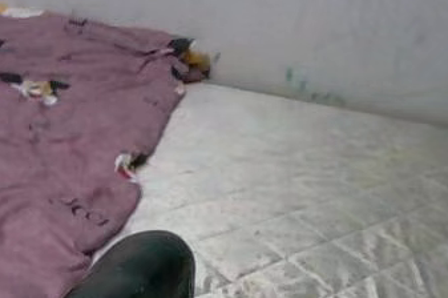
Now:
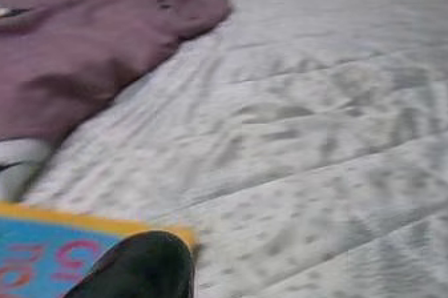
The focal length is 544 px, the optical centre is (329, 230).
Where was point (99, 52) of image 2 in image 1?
out of view
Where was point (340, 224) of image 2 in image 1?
out of view
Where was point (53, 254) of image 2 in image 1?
out of view
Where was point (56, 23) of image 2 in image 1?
out of view
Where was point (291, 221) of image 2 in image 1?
out of view
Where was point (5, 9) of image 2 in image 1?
out of view
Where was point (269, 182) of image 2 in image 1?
out of view
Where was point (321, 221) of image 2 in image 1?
out of view
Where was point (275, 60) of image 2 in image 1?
hidden
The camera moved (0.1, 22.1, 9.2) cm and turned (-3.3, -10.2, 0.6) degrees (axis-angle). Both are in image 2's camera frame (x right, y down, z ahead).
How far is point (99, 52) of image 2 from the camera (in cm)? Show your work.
Same point in image 1: out of view, so can't triangulate
Depth by eye ≈ 52.7 cm
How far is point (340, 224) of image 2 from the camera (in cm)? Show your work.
Same point in image 1: out of view, so can't triangulate
Depth by eye ≈ 38.0 cm
